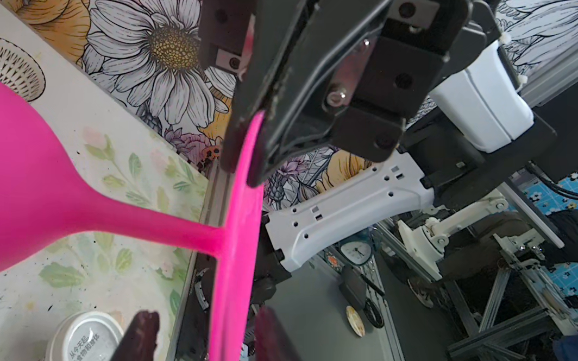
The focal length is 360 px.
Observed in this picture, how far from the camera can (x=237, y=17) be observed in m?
0.153

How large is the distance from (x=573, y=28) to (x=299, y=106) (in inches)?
30.79

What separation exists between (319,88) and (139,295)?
42.0 cm

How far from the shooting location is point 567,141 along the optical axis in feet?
2.726

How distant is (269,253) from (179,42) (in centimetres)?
41.8

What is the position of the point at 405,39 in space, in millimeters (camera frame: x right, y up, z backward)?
(45, 53, -155)

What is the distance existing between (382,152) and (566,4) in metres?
0.695

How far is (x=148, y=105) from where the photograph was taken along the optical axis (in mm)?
725

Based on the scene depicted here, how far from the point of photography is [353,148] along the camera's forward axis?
17.2 centimetres

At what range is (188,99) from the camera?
0.723 meters

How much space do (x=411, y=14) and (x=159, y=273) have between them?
466 millimetres

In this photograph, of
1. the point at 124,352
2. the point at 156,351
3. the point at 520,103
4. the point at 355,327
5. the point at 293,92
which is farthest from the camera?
the point at 355,327

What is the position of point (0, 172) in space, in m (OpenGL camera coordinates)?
(-0.081, 0.001, -0.090)

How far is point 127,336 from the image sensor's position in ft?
0.264

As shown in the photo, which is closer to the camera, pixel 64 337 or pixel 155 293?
pixel 64 337

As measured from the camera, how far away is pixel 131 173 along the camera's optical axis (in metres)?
0.566

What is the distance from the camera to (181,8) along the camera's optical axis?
24.65 inches

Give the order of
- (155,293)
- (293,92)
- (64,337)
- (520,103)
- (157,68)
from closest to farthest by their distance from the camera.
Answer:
(293,92), (64,337), (520,103), (155,293), (157,68)

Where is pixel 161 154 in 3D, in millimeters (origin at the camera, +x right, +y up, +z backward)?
(-242, 45, -657)

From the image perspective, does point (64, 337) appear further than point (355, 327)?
No

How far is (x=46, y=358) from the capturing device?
11.31 inches

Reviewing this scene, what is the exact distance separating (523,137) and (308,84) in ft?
1.342

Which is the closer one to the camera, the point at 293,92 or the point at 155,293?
the point at 293,92
